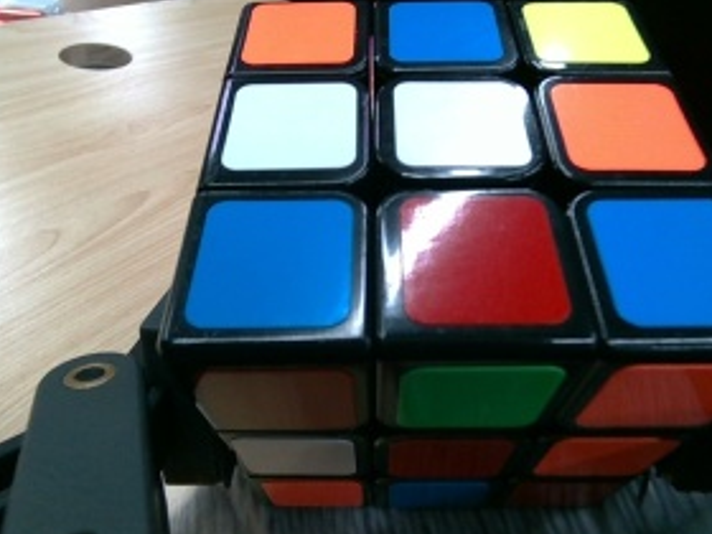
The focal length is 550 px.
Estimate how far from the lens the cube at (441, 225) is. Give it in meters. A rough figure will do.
Approximately 0.07 m
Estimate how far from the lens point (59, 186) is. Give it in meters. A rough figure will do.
Approximately 0.28 m
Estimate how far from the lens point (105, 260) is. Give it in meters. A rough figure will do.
Approximately 0.25 m
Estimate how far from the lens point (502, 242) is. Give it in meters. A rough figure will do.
Approximately 0.06 m
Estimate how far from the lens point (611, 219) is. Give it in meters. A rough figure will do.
Approximately 0.07 m
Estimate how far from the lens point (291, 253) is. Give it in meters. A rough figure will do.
Approximately 0.06 m
